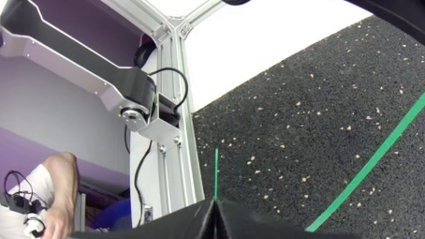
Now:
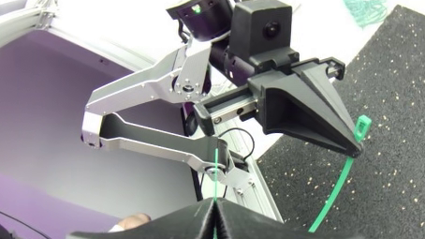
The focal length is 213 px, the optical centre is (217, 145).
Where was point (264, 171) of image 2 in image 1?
[198, 130]
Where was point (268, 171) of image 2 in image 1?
[202, 132]
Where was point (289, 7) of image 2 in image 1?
out of view
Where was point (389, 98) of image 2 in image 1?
[390, 88]
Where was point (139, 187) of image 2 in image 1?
[82, 119]
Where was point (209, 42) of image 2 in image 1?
out of view
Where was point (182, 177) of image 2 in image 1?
hidden
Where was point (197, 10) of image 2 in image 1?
out of view
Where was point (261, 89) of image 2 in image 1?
out of view
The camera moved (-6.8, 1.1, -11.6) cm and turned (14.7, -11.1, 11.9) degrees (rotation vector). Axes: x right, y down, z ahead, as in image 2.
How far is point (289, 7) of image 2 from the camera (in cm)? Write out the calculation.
Same point in image 1: out of view, so can't triangulate
Depth ≈ 14.1 cm
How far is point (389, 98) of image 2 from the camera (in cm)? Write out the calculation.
Same point in image 1: (390, 88)
Lens distortion: too large to triangulate
Depth ≈ 30.1 cm
